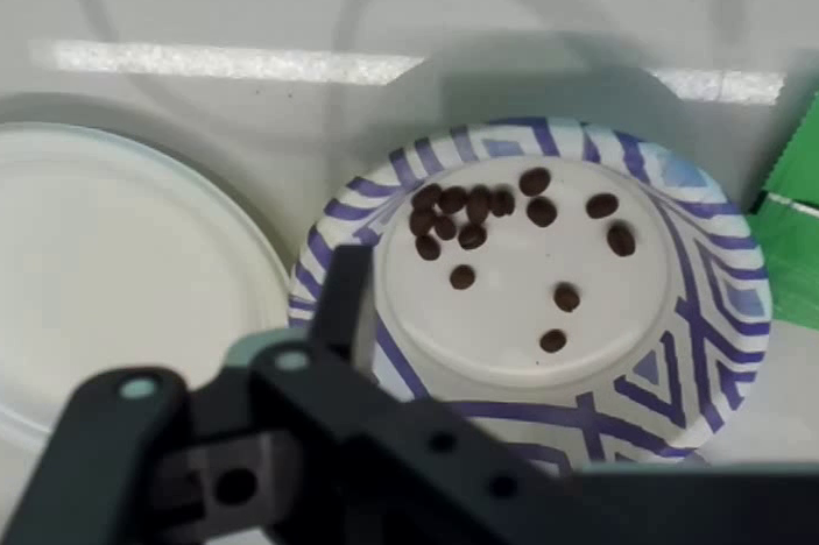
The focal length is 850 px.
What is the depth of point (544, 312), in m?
0.303
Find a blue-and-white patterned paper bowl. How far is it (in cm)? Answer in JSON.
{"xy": [627, 396], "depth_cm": 30.3}
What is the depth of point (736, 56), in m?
0.254
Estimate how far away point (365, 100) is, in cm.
26.7
